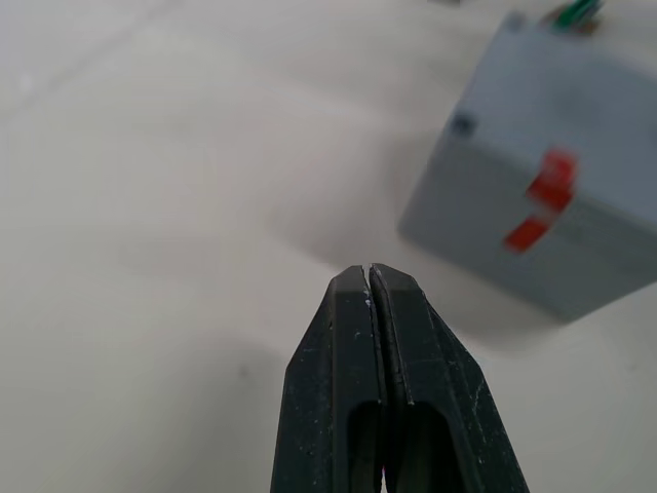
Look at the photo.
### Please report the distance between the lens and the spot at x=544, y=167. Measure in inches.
4.4 inches from the camera.

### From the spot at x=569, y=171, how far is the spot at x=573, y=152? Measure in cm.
I get 0.8 centimeters.

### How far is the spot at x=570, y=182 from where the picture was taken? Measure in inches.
I'd estimate 4.3 inches.

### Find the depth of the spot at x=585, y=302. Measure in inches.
Close to 5.6 inches.

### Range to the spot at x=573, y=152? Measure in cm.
Around 11.6 centimeters.

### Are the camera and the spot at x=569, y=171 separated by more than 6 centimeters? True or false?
True.

